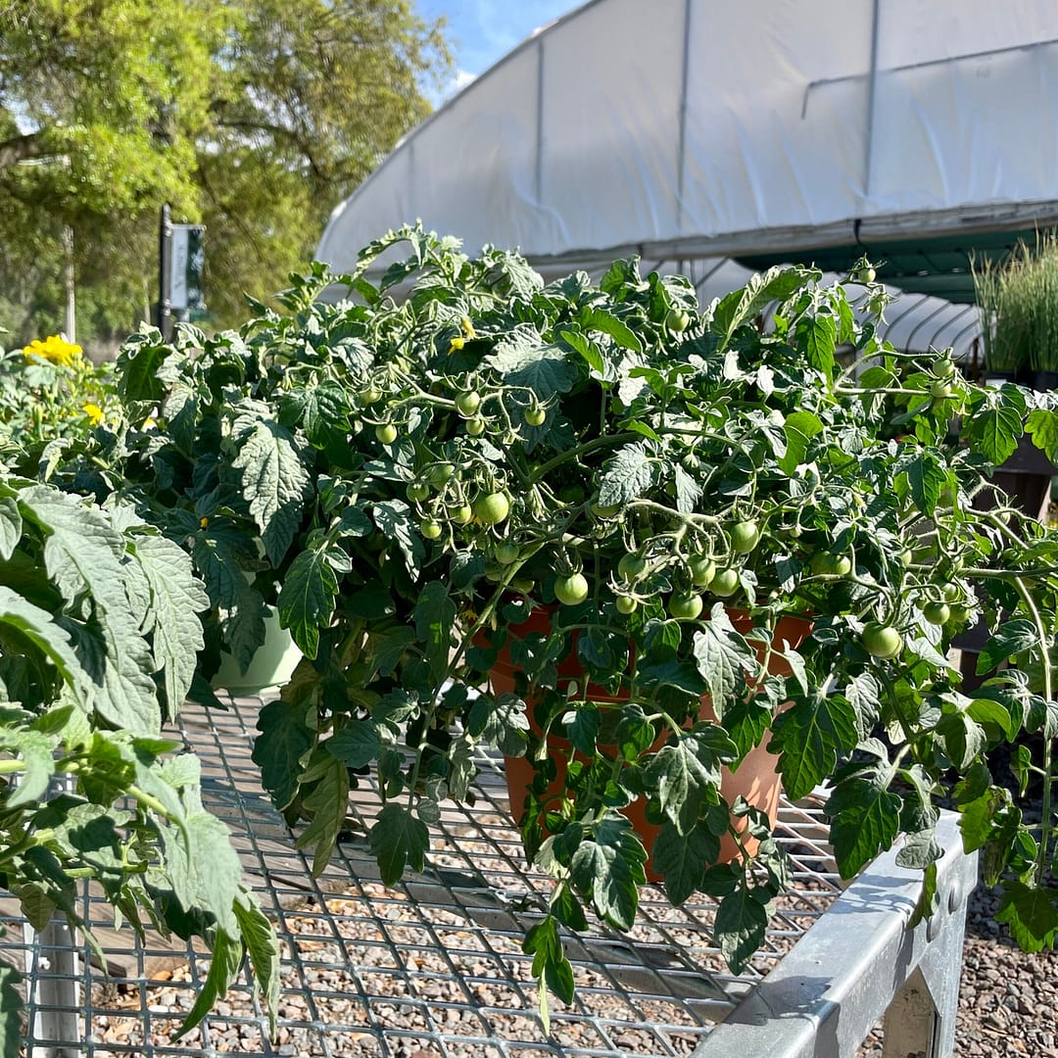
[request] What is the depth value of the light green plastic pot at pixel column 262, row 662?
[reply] 63.9 inches
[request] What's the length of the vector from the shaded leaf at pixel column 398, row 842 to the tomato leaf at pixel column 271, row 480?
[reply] 11.4 inches
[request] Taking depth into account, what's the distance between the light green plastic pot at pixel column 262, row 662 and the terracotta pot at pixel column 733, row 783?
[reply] 23.4 inches
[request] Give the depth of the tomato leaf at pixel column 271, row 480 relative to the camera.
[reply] 45.5 inches
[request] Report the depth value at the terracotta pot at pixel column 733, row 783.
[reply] 49.2 inches
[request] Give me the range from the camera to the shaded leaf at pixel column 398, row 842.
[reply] 43.9 inches
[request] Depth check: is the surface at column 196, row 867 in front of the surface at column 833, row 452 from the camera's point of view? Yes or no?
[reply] yes
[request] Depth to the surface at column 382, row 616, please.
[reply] 48.3 inches
